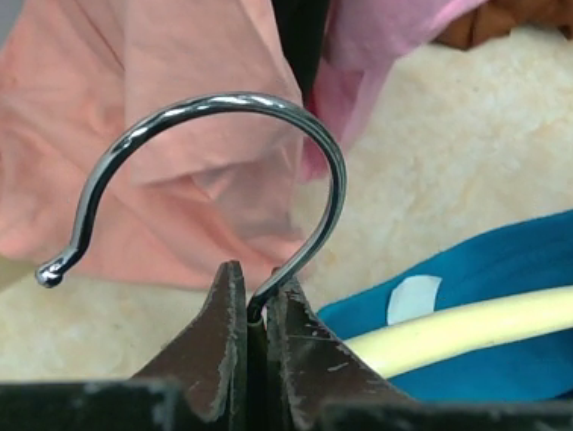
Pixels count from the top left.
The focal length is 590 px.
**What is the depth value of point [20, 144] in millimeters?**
604mm, roughly.

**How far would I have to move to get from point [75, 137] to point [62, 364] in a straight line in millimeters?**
Approximately 212mm.

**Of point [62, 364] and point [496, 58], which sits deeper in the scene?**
Point [496, 58] is the more distant one.

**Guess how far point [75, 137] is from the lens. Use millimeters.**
Depth: 558mm.

